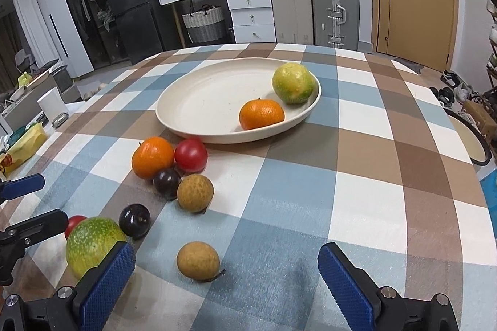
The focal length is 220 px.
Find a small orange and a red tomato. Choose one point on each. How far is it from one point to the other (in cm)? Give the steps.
Small orange: pixel (262, 114), depth ~ 18.4 cm
Red tomato: pixel (191, 155), depth ~ 18.1 cm
Difference in the image plane ~ 7.0 cm
Depth difference = 18.4 - 18.1 = 0.3 cm
Total distance = sqrt(difference in the image plane**2 + depth difference**2) = sqrt(7.0**2 + 0.3**2) = 7.0 cm
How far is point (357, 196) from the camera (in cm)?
15.2
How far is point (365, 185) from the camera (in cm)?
15.6
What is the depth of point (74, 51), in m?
2.36
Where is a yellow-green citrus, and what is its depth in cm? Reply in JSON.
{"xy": [293, 83], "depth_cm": 20.9}
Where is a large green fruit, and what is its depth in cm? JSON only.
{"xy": [93, 245], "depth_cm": 11.9}
